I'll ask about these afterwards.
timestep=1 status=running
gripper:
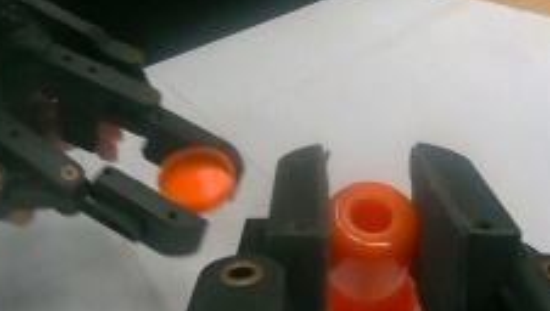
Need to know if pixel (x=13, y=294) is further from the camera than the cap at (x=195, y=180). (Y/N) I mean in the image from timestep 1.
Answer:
Y.
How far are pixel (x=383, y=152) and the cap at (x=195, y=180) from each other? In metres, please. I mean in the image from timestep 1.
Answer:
That's roughly 0.17 metres.
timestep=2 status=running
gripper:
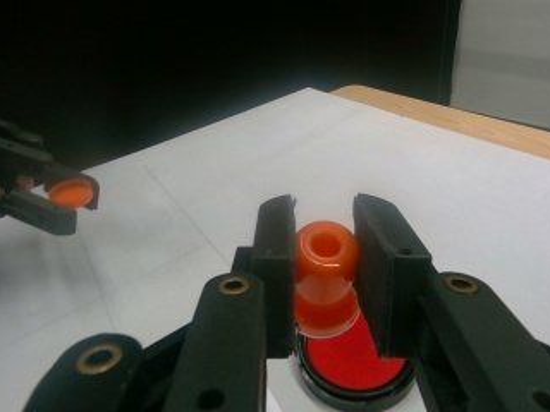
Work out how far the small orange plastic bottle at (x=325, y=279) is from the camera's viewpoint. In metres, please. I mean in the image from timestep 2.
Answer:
The small orange plastic bottle at (x=325, y=279) sits about 0.09 metres away.
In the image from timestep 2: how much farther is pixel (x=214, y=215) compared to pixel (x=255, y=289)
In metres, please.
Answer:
By about 0.29 metres.
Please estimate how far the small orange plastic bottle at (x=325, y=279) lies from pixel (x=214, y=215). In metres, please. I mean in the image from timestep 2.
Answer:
Around 0.27 metres, point to point.
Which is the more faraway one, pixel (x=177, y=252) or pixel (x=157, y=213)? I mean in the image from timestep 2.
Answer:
It's pixel (x=157, y=213).
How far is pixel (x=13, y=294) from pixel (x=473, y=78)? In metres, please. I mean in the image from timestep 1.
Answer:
I'd say 0.33 metres.
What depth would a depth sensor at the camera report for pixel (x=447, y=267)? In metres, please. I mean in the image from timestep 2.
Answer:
Close to 0.26 metres.
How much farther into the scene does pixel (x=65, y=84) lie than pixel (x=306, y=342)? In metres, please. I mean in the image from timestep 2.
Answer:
0.37 metres more distance.
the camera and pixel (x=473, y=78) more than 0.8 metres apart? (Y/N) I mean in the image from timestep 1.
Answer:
N.
